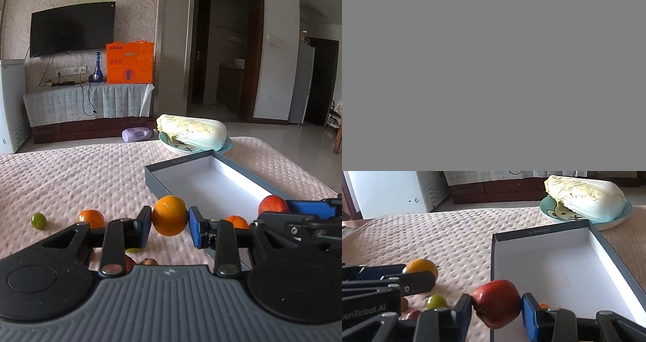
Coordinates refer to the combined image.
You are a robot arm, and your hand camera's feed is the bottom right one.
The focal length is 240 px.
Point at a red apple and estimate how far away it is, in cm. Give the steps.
Position in the image: (496, 308)
Edge pixels: (488, 283), (507, 325)
Size in the image = sqrt((507 - 488)^2 + (325 - 283)^2) = 46 px
True size ≈ 2.8 cm
Distance from the camera = focal length * true size / size in the image = 240 * 2.8 / 46 = 14.6 cm
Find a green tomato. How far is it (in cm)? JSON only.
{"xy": [437, 301], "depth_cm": 31.4}
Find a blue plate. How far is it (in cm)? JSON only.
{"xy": [614, 223], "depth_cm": 41.6}
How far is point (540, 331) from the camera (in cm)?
9.4
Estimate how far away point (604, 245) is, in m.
0.340
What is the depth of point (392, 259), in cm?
48.4
